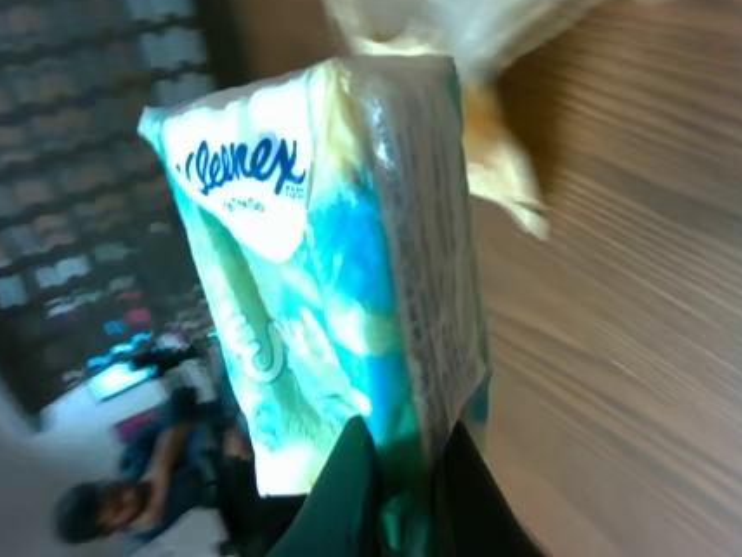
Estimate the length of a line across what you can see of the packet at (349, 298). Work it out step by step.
Real size ≈ 5.9 cm
Edges: (289, 74), (402, 490)
Size in the image = √((402 − 289)² + (490 − 74)²) = 431 px
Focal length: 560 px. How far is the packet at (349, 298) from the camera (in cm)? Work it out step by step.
Distance = focal length × real size / size in the image = 560 × 5.9 / 431 = 7.7 cm
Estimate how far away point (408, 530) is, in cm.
8.1
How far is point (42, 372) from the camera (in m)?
0.459
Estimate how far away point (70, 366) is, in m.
0.476
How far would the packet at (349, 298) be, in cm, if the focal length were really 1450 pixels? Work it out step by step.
Distance = focal length × real size / size in the image = 1450 × 5.9 / 431 = 19.8 cm
